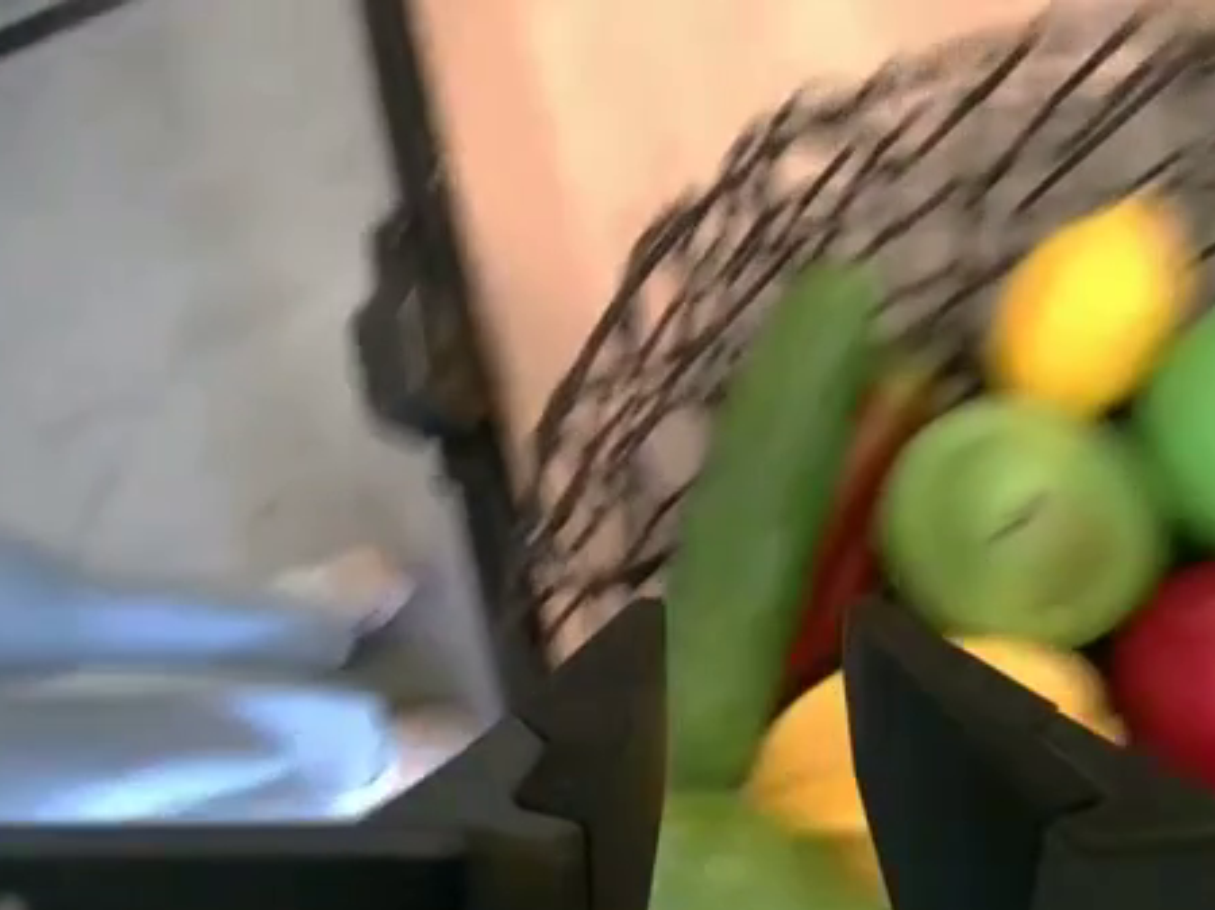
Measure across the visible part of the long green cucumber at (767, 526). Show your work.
Real span ≈ 4.0 cm
Edges: (683, 502), (816, 541)
Apparent span = √((816 - 683)² + (541 - 502)²) = 139 px
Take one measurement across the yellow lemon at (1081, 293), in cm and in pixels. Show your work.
Real span ≈ 4.7 cm
Edges: (1027, 258), (1163, 347)
Apparent span = √((1163 - 1027)² + (347 - 258)²) = 163 px
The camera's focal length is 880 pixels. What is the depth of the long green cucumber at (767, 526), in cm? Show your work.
Distance from the camera = focal length · real span / apparent span = 880 · 4.0 / 139 = 25.3 cm
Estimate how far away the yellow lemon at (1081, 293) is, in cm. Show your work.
Distance from the camera = focal length · real span / apparent span = 880 · 4.7 / 163 = 25.4 cm
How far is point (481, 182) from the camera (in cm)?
38.2
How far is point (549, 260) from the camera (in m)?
0.367
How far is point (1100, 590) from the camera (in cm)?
22.7
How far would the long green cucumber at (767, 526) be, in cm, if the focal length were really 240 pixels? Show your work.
Distance from the camera = focal length · real span / apparent span = 240 · 4.0 / 139 = 6.9 cm
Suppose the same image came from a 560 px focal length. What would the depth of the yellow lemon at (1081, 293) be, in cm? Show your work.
Distance from the camera = focal length · real span / apparent span = 560 · 4.7 / 163 = 16.1 cm
